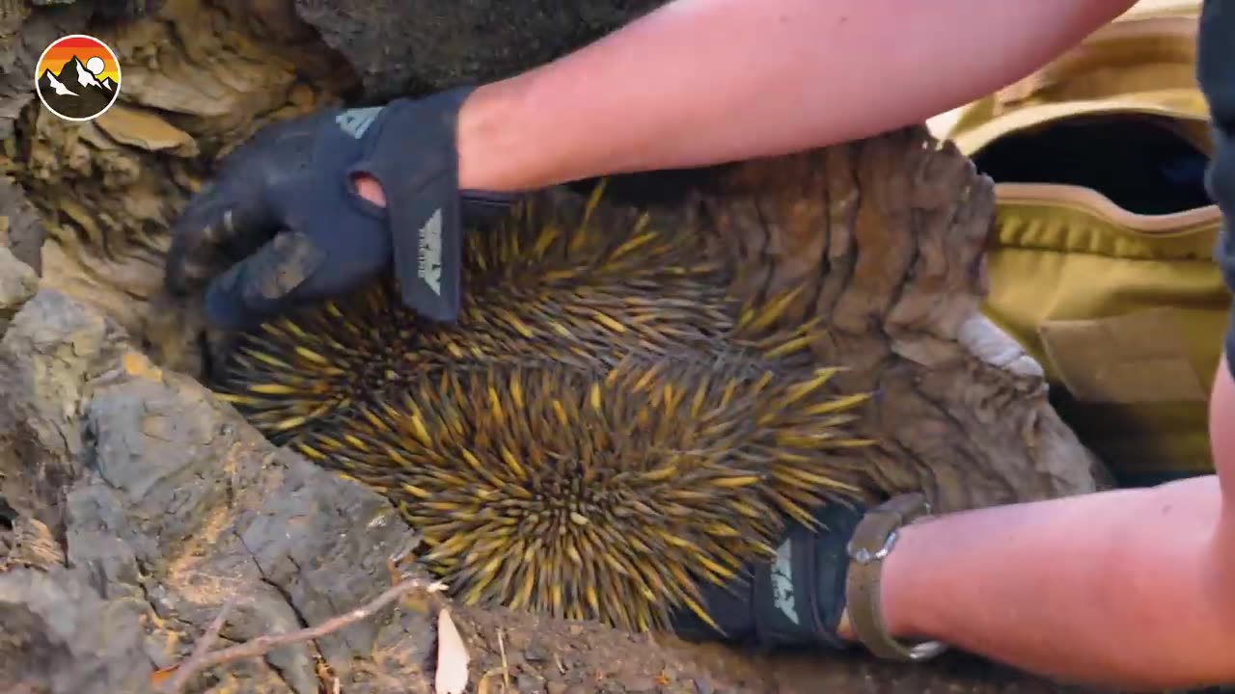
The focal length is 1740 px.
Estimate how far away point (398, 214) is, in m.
0.97
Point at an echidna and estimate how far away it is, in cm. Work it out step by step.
Pixel: (568, 413)
Edge pixels: (228, 374), (860, 443)
Apparent span = sqrt((860 - 228)^2 + (443 - 374)^2) = 636 px
Actual span ≈ 38.3 cm
Distance from the camera = focal length * actual span / apparent span = 1740 * 38.3 / 636 = 104.8 cm
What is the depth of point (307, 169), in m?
0.99
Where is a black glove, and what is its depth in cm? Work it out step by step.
Pixel: (327, 216)
Edge pixels: (167, 266), (507, 197)
Apparent span = sqrt((507 - 167)^2 + (266 - 197)^2) = 347 px
Actual span ≈ 19.8 cm
Distance from the camera = focal length * actual span / apparent span = 1740 * 19.8 / 347 = 99.3 cm
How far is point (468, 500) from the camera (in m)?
1.03
